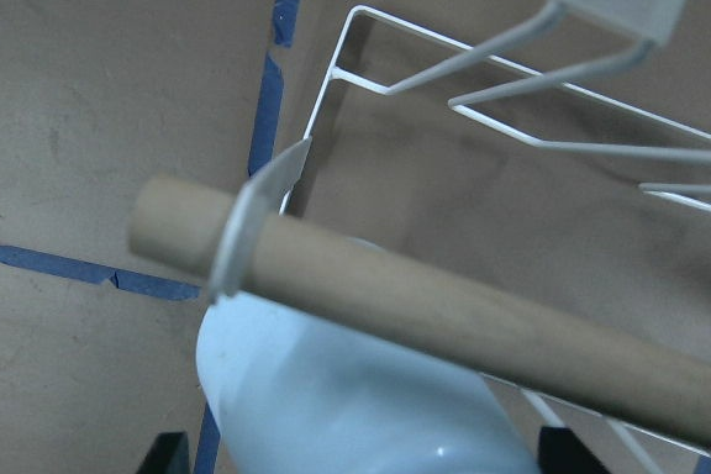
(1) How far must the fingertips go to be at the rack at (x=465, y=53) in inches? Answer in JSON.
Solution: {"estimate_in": 6.5}
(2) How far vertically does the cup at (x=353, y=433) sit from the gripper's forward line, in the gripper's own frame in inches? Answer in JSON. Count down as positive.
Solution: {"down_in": -0.9}
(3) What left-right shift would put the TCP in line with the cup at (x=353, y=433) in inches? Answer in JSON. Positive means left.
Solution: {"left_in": 0.2}
